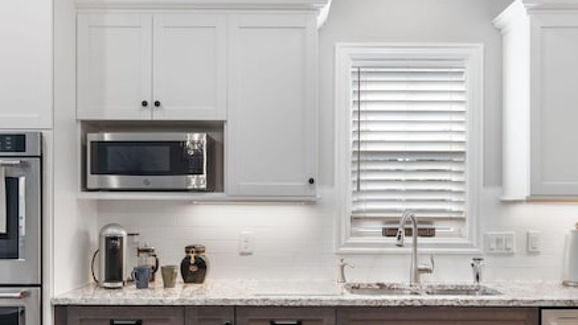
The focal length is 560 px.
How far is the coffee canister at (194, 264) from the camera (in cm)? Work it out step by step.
Opposite edges: (194, 244), (194, 284)
True span ≈ 21.8 cm
Span in pixels = 284 − 244 = 40 px
Distance = focal length × true span / span in pixels = 560 × 21.8 / 40 = 305.2 cm
